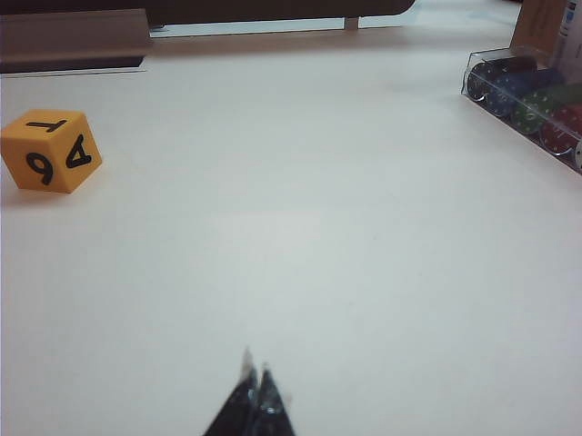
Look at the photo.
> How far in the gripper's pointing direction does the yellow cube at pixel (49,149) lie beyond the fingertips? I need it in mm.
234 mm forward.
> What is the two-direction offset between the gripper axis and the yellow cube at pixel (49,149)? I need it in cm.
The gripper should go 18.6 cm to the left and 4.2 cm down.
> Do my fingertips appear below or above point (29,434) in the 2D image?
The fingertips appear above point (29,434) in the 2D image.
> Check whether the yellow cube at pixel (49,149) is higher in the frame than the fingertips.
Yes.
